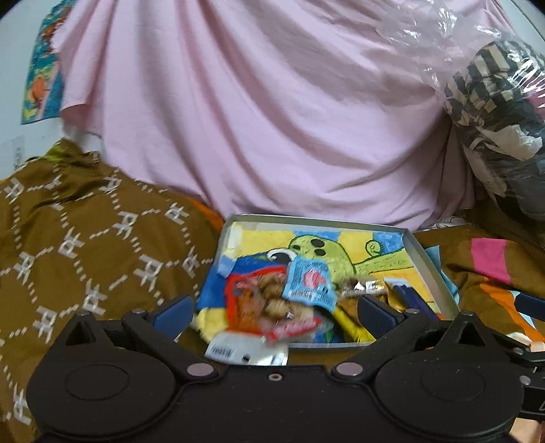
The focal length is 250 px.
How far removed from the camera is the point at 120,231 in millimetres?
263

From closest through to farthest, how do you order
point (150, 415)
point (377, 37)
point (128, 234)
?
point (150, 415)
point (128, 234)
point (377, 37)

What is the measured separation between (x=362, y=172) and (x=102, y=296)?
0.477 m

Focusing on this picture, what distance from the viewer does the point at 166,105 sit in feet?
1.224

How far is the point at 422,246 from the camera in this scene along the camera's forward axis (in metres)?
0.433

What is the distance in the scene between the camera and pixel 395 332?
7.8 centimetres

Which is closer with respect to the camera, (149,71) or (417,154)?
(149,71)

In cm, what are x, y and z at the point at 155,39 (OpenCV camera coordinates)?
(-21.5, -35.3, 31.9)

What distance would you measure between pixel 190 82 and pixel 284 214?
0.995 ft

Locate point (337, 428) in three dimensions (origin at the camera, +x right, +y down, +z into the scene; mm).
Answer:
(13, 39, 40)

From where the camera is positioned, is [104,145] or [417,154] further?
[417,154]

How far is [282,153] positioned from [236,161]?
86 millimetres

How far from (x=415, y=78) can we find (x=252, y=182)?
43.9cm

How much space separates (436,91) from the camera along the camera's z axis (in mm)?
404

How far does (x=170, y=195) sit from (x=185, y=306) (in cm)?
27.9

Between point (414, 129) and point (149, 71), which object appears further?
point (414, 129)

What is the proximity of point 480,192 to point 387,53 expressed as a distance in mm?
419

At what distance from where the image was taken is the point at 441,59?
363 mm

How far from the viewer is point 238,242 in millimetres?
435

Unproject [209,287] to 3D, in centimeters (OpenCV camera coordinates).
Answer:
(-8.1, 6.5, 30.5)

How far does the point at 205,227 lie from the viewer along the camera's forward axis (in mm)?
365

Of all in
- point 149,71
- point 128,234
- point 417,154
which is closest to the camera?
point 128,234

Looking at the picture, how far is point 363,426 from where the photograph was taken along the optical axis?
39mm
